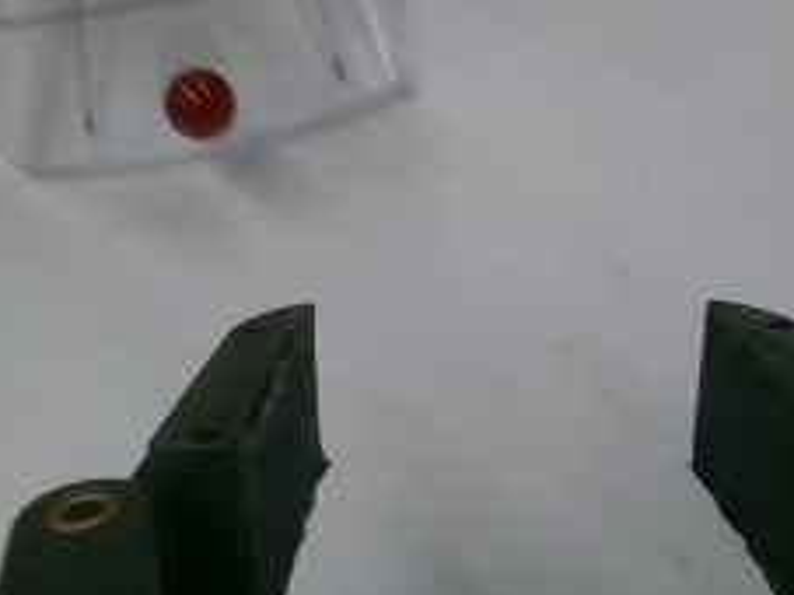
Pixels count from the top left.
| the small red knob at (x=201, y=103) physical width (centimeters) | 1.5 |
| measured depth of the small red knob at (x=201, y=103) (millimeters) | 180 |
